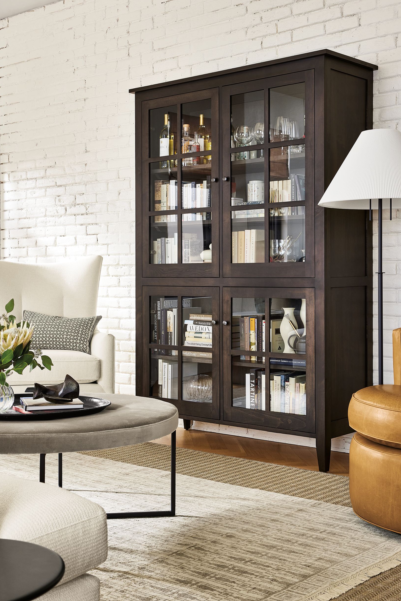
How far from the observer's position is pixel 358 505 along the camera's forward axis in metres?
2.66

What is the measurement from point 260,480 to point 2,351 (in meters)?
1.45

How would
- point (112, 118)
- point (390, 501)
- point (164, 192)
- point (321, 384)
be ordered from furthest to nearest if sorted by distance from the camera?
point (112, 118) → point (164, 192) → point (321, 384) → point (390, 501)

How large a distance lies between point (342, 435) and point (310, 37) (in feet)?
7.15

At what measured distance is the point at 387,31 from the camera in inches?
147

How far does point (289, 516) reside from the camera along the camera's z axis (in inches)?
110

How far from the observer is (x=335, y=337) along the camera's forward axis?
11.7 ft

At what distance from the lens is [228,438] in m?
4.34

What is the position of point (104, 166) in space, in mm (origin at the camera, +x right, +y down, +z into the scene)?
(-679, -942, 5140)

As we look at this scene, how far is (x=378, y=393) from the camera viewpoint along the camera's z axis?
267 cm

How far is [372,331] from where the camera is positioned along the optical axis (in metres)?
3.81

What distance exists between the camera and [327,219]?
138 inches

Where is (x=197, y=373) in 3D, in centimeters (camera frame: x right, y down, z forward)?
(-1, 40, 406)

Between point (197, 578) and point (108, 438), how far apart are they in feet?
1.64

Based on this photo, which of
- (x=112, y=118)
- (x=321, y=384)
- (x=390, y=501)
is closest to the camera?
(x=390, y=501)

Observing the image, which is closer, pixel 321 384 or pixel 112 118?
pixel 321 384

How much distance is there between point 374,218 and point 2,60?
142 inches

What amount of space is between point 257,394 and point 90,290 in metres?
1.41

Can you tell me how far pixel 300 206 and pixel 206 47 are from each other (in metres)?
1.54

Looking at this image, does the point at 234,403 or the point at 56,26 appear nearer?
the point at 234,403

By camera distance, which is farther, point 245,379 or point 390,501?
point 245,379

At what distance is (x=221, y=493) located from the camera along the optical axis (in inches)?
122

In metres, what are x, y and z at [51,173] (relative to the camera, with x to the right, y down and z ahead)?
(-1.13, -0.96, 5.53)
